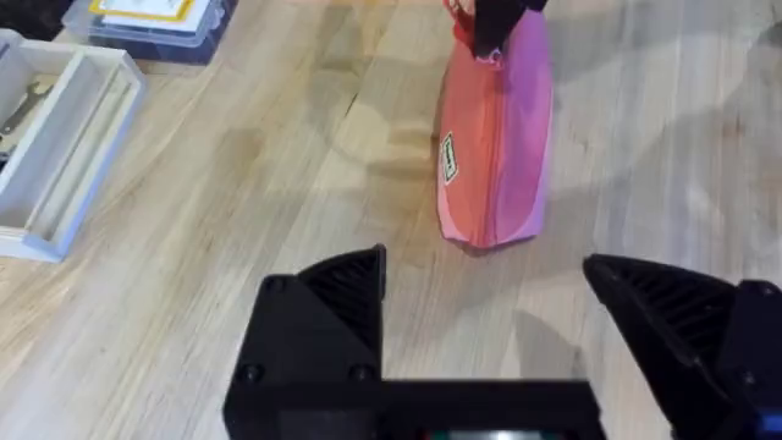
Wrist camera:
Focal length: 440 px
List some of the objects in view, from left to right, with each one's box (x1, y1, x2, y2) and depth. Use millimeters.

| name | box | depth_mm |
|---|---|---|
| white wooden tray | [0, 29, 145, 262] | 368 |
| clear plastic box | [62, 0, 238, 65] | 412 |

